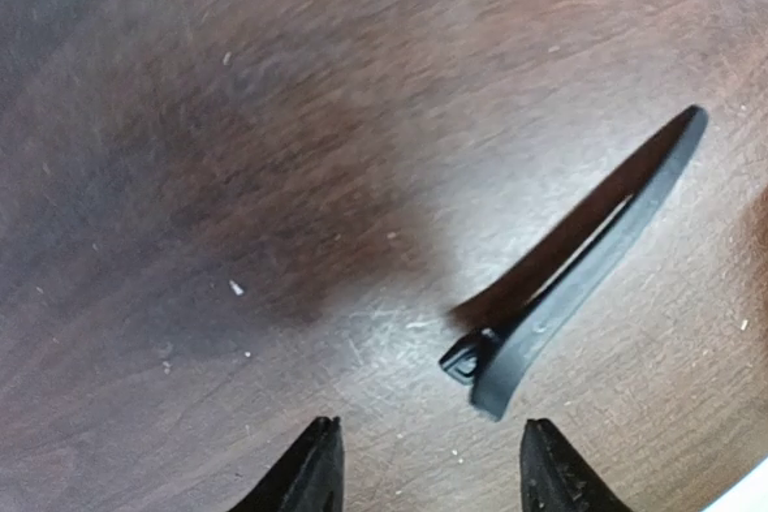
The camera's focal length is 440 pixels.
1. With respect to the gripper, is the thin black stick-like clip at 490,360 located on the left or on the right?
Right
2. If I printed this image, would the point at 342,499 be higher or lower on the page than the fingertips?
Lower
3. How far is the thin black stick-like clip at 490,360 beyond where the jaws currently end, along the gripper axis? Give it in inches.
0.9 inches
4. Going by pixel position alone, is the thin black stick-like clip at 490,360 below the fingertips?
No
